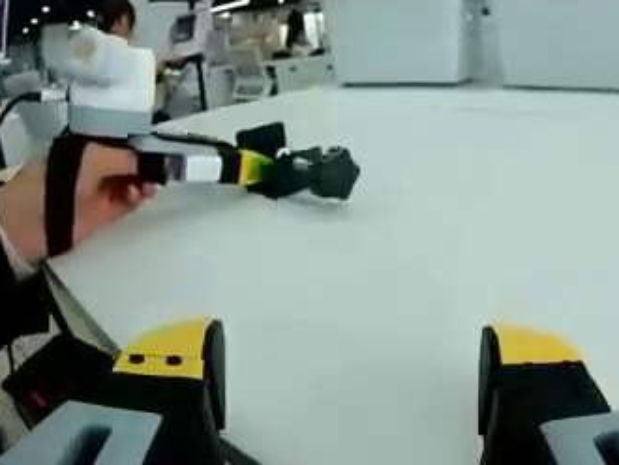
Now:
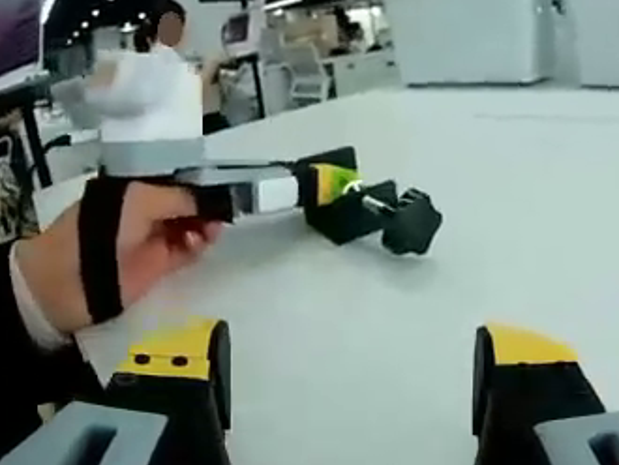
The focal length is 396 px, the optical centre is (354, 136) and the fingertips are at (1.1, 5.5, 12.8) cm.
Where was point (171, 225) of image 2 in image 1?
[116, 182]
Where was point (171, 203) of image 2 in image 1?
[119, 163]
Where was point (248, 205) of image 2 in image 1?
[177, 173]
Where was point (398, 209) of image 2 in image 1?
[323, 163]
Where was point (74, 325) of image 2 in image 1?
[37, 258]
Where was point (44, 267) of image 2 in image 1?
[16, 210]
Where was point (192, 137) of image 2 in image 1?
[144, 110]
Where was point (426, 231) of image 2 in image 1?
[347, 181]
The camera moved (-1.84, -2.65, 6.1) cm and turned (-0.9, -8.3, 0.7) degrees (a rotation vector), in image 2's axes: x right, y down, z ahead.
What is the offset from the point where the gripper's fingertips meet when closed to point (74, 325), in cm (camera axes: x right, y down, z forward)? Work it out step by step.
Same point in image 1: (37, 258)
Lens distortion: too large to triangulate
Depth ≈ 16.0 cm
Right of the camera ≈ -15.6 cm
Down from the camera ≈ 10.5 cm
From the fingertips = (right, down, depth) - fingertips = (-15.6, 10.5, 16.0) - (1.1, 5.5, 12.8) = (-16.7, 5.0, 3.2) cm
Between the fingers? no
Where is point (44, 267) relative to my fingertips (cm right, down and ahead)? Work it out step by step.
Same point in image 1: (16, 210)
Lens distortion: too large to triangulate
Depth ≈ 15.2 cm
Right of the camera ≈ -16.4 cm
Down from the camera ≈ 6.9 cm
From the fingertips = (right, down, depth) - fingertips = (-16.4, 6.9, 15.2) - (1.1, 5.5, 12.8) = (-17.5, 1.4, 2.4) cm
Between the fingers? no
